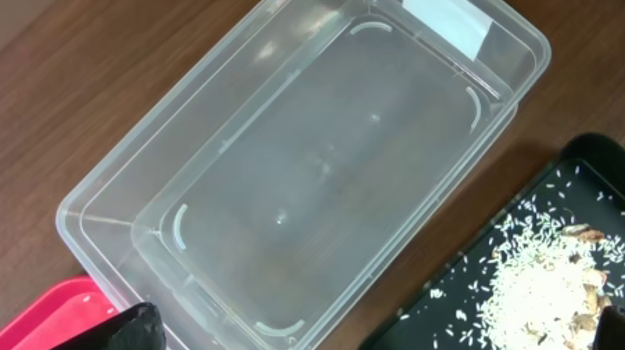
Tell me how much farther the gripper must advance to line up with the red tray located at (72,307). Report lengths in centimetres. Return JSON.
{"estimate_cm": 22.0}

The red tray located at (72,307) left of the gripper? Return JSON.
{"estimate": true}

